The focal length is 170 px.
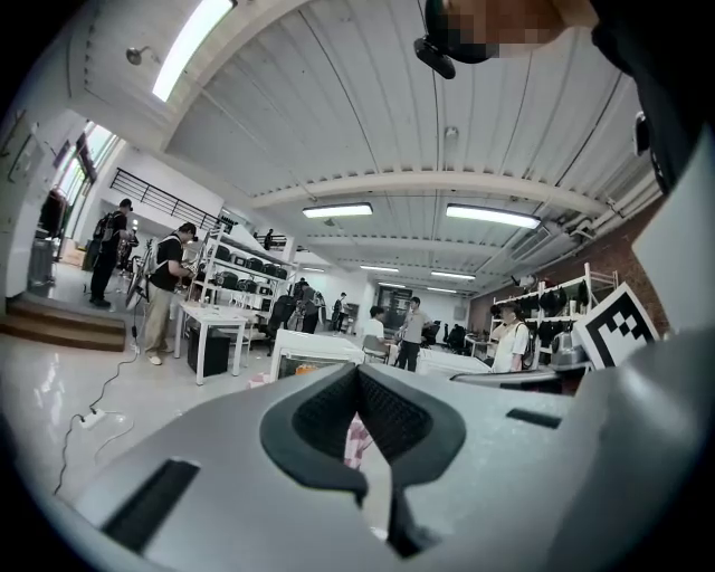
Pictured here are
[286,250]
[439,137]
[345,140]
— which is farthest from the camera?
[286,250]

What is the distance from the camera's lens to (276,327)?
107.83 inches

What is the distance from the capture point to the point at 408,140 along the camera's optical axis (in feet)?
4.43

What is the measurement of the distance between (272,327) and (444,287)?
4.84 m

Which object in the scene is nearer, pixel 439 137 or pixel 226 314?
pixel 439 137

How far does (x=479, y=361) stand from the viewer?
1.72 meters

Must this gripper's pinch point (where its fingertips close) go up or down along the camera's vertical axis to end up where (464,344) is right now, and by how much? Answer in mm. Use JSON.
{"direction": "down", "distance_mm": 2112}

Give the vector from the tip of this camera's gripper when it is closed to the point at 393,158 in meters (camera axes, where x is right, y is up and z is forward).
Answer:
(0.431, 1.471, 1.514)

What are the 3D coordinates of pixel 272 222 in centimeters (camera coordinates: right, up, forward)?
(-188.7, 136.3, 347.3)

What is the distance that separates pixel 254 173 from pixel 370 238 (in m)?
2.73

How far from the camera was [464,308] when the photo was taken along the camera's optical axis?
16.877 ft

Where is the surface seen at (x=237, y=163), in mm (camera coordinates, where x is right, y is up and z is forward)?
(-1766, 1791, 1893)

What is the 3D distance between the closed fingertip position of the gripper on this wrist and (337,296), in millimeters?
5295

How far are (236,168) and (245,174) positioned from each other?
187 mm

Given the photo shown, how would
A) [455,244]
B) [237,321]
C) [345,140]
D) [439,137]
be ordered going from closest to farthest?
[439,137]
[345,140]
[237,321]
[455,244]

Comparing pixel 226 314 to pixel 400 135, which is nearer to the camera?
pixel 400 135

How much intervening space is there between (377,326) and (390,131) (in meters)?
2.76

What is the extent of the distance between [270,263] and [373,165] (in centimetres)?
295.3

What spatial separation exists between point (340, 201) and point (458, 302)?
5049 mm

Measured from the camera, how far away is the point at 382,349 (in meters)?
2.76

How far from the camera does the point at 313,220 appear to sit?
3.58 metres

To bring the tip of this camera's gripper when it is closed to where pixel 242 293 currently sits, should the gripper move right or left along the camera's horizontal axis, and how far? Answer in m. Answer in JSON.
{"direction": "left", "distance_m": 1.999}

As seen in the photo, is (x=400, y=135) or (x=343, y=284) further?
(x=343, y=284)

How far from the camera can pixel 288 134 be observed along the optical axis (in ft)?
4.75

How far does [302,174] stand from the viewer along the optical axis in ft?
7.04

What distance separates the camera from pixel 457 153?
4.345 feet

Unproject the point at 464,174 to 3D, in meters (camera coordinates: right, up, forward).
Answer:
(1.233, 1.223, 1.508)
